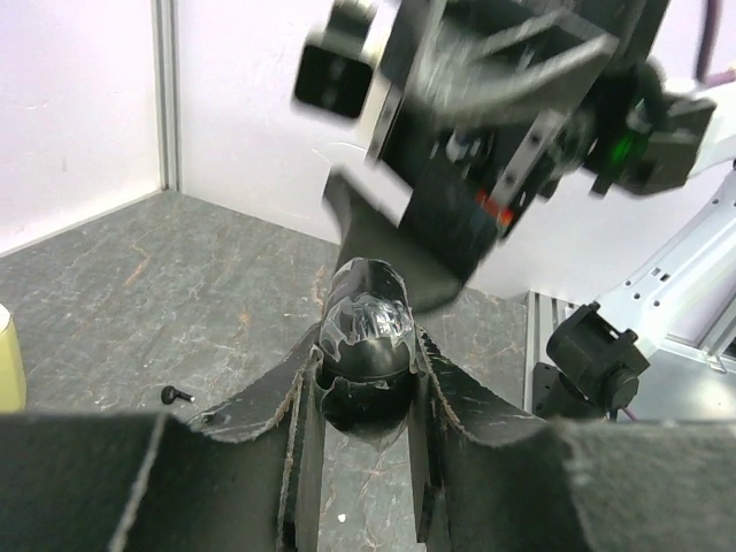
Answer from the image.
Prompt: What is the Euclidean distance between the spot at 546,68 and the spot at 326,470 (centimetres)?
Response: I'd say 39 cm.

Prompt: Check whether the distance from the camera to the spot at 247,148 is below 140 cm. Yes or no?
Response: Yes

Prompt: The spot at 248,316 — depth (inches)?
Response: Close to 23 in.

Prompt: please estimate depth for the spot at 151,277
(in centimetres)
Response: The depth is 62 cm.

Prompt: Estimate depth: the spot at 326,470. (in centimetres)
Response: I'd say 42 cm.

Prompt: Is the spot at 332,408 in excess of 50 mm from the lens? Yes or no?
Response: Yes

